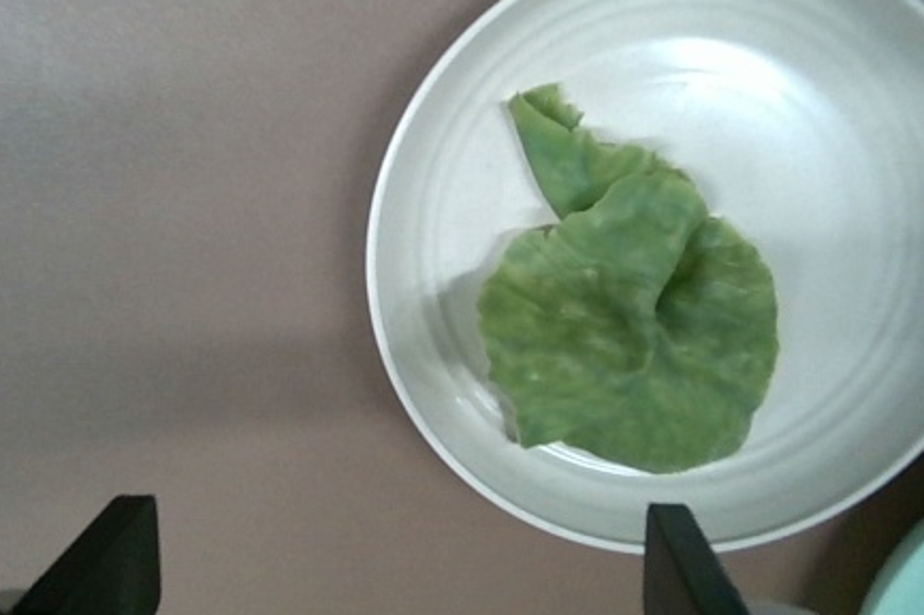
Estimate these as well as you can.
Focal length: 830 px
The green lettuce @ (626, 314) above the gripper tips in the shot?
yes
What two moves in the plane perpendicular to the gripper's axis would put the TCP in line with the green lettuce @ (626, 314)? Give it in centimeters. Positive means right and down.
(6.3, -2.8)
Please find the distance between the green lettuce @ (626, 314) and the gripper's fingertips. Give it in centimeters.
11.6
